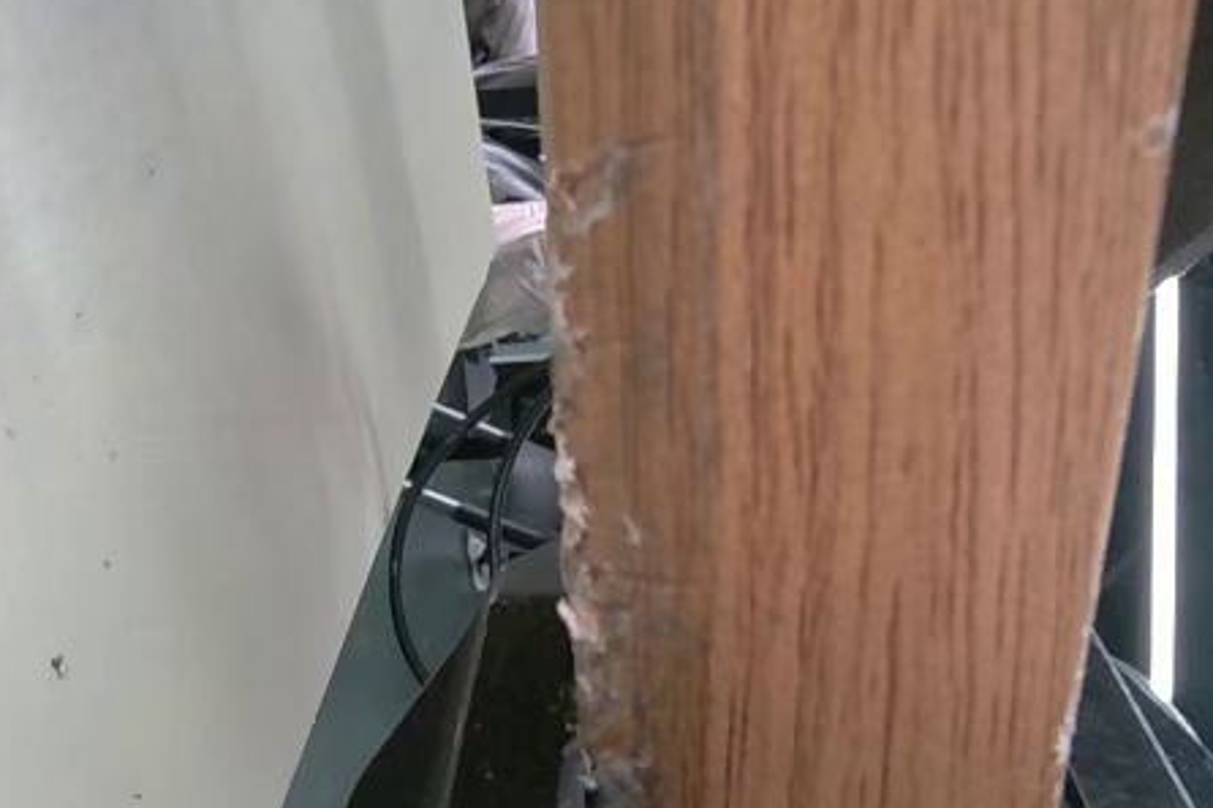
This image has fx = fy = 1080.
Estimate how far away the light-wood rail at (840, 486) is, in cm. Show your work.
Real span ≈ 2.9 cm
Edge pixels: (561, 486), (1113, 486)
Apparent span = 1113 - 561 = 552 px
Depth = focal length · real span / apparent span = 1080 · 2.9 / 552 = 5.7 cm
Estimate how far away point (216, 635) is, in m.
0.261
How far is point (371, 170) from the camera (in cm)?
39.8
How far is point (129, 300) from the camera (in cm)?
23.0
